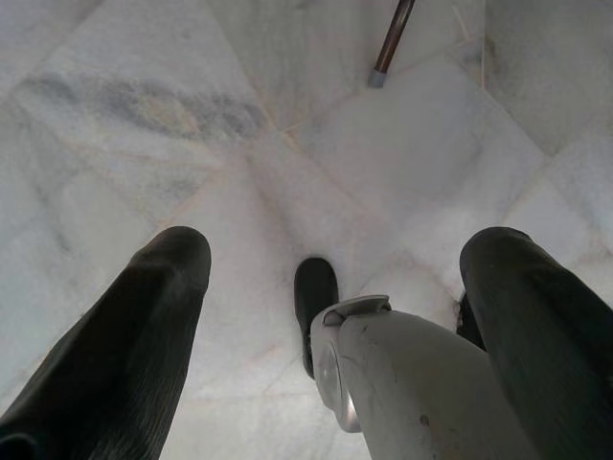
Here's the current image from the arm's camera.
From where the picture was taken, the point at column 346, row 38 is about 610 mm away.
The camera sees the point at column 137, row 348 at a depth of 62 mm.
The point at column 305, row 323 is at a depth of 588 mm.
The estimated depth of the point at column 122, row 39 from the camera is 598 mm.
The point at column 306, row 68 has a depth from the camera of 607 mm.
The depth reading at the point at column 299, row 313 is 597 mm.
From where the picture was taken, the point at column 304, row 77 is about 607 mm away.
